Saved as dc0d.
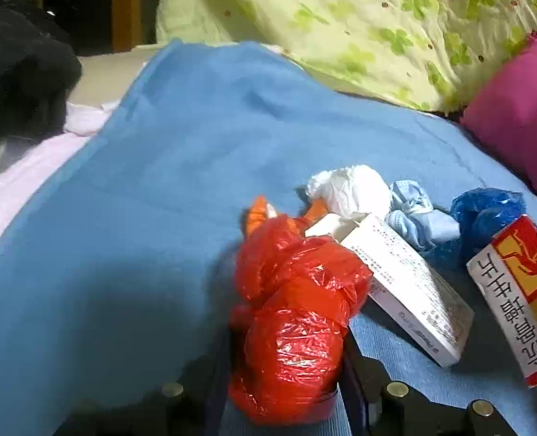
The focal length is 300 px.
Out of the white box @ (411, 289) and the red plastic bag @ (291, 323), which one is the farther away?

The farther one is the white box.

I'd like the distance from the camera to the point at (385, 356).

Maybe 14.5 centimetres.

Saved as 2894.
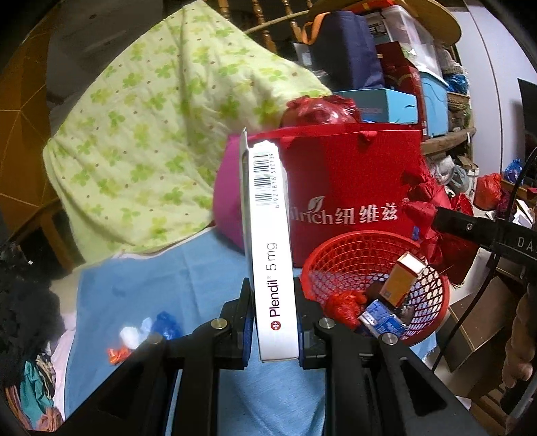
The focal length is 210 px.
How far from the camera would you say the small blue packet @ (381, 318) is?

29.0 centimetres or so.

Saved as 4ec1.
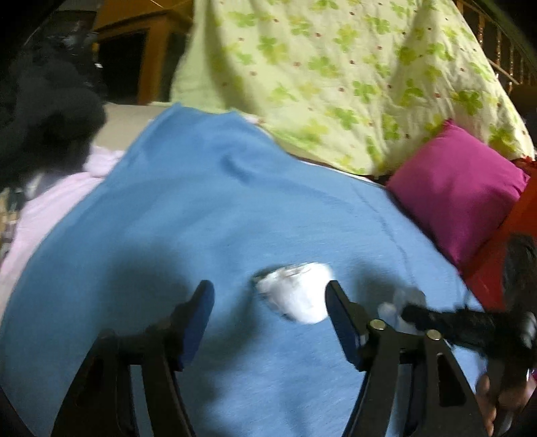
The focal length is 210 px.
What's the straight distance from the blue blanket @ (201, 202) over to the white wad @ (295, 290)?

~18.9 centimetres

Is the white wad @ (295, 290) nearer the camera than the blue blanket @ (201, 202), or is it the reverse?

Should be the white wad.

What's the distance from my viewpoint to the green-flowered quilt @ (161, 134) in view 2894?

It's 90.6 centimetres away.

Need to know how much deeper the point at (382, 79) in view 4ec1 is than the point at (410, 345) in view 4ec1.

About 51.4 centimetres.

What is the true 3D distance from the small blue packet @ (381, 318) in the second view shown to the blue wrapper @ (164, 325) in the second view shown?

About 41.7 centimetres apart.

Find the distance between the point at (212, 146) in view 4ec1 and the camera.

The depth is 37.5 centimetres.

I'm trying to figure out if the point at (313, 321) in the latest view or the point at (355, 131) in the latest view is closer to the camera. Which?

Pretty sure it's the point at (313, 321) in the latest view.

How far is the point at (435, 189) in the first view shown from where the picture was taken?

The depth is 29.0 centimetres.

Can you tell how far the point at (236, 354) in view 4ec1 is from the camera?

Looks like 14.3 centimetres.

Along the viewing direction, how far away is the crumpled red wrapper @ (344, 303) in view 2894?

That's 31.9 centimetres.

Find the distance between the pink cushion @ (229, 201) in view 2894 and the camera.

Looks like 61.1 centimetres.

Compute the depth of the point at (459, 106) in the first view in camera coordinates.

Depth: 68.3 centimetres.

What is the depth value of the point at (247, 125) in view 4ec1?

Its depth is about 42.3 centimetres.

